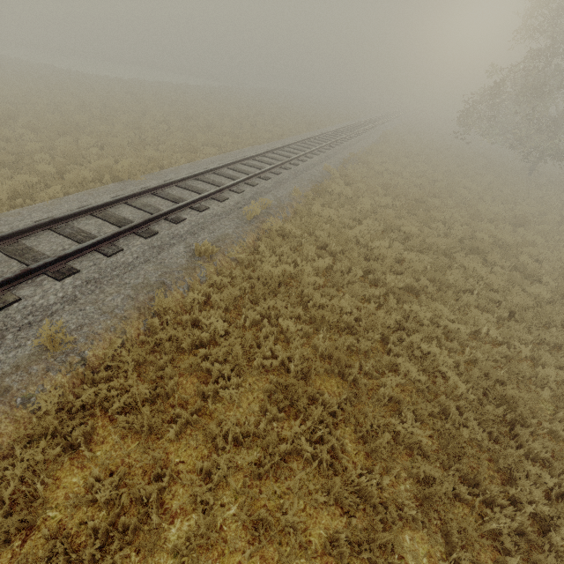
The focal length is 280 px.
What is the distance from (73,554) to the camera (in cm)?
297

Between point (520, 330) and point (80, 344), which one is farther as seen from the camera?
point (520, 330)

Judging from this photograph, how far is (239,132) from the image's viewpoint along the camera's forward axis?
2053 cm

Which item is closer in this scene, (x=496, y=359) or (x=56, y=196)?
(x=496, y=359)

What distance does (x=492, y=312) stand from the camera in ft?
25.5

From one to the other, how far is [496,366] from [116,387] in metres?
7.30

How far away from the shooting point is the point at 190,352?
555cm

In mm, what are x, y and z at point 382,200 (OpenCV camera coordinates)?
(4514, -3679, 12727)

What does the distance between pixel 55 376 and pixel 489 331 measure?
9.19 meters

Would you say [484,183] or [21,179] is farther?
[484,183]

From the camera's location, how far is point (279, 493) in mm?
3822

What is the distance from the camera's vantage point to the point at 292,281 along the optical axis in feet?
25.7

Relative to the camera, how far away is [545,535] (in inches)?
154

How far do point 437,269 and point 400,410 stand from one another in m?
5.39

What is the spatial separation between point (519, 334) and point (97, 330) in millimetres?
9425

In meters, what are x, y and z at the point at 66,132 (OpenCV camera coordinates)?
(-11.30, -7.83, 14.79)

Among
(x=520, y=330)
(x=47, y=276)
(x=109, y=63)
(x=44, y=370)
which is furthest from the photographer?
(x=109, y=63)

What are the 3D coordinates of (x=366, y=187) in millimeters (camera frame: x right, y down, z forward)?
(4418, -4973, 14805)

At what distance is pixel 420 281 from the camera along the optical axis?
25.8 feet

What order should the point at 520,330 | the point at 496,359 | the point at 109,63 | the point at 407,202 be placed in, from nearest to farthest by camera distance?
the point at 496,359 < the point at 520,330 < the point at 407,202 < the point at 109,63

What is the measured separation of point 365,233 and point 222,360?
23.2ft

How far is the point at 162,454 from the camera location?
147 inches
